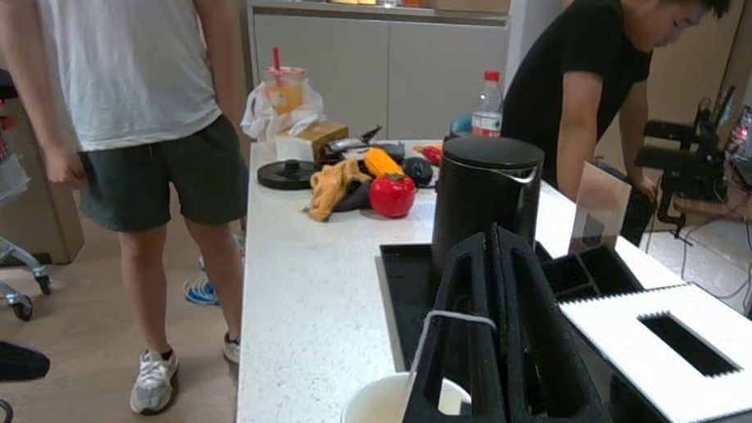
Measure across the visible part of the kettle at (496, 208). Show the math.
Physical size ≈ 11.4 cm
Endpoints: (436, 201), (536, 213)
Size in pixels = sqrt((536 - 436)^2 + (213 - 201)^2) = 101 px
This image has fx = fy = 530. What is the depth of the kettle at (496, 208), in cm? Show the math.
Distance from the camera = focal length * physical size / size in pixels = 530 * 11.4 / 101 = 59.8 cm
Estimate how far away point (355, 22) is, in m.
2.114
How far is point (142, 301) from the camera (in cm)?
157.0
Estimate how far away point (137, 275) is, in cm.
152.9
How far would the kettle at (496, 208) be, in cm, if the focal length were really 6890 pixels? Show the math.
Distance from the camera = focal length * physical size / size in pixels = 6890 * 11.4 / 101 = 777.7 cm
